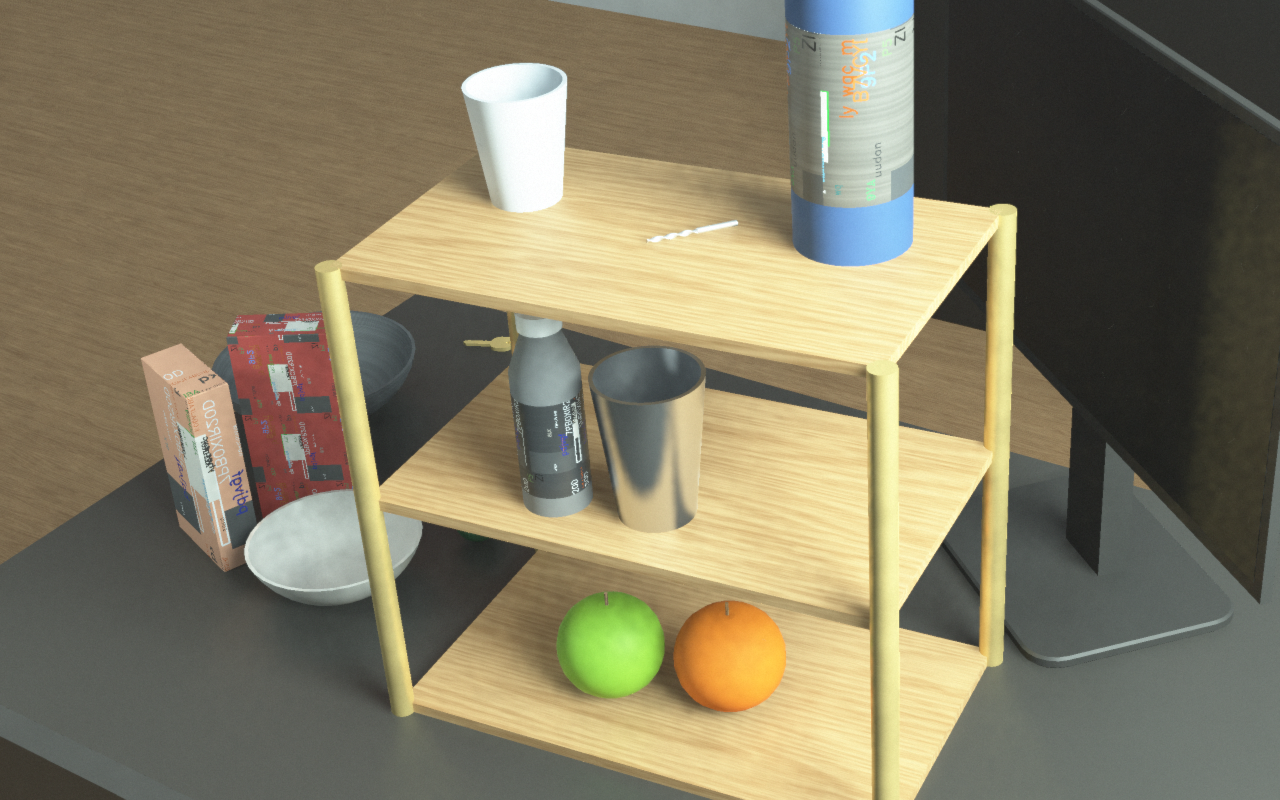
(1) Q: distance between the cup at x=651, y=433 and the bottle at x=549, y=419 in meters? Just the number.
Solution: 0.08
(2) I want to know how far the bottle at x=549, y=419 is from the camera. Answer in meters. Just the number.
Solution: 1.27
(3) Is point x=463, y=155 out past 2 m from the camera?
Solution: Yes.
